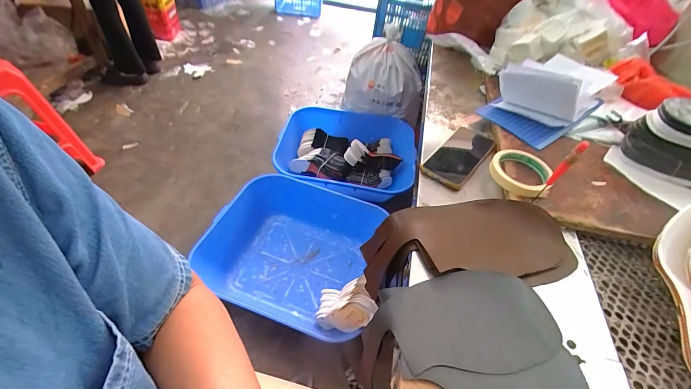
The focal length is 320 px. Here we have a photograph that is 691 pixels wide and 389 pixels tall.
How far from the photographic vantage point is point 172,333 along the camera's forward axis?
0.802ft

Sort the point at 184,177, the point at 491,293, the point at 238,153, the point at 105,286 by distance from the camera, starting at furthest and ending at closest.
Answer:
1. the point at 238,153
2. the point at 184,177
3. the point at 491,293
4. the point at 105,286

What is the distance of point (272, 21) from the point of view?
2.500 metres

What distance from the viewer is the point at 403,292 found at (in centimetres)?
38.2

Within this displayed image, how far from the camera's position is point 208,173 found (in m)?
1.346

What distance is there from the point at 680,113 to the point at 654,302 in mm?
292

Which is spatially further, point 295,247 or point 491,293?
point 295,247

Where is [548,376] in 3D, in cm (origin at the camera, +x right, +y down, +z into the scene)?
(21.0, 18.8, 32.6)

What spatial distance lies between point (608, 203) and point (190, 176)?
1.403m

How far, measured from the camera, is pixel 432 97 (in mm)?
709

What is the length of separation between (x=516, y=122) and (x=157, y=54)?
2112 millimetres

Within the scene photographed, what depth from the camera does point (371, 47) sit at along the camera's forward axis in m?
1.448

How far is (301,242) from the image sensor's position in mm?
1290

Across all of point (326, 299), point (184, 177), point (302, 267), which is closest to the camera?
point (326, 299)

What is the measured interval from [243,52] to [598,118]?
89.96 inches

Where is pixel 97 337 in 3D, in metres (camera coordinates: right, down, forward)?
(-0.140, 0.081, 0.179)

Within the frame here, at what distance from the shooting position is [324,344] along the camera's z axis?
1.002 m

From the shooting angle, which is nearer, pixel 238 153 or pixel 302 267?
pixel 302 267

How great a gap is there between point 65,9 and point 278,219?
1576 mm

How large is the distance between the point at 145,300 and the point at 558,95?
669mm

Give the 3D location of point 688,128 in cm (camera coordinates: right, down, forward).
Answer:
(51.8, -9.9, 47.7)

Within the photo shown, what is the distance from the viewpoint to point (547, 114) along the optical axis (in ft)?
1.979

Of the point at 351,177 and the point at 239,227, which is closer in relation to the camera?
the point at 239,227
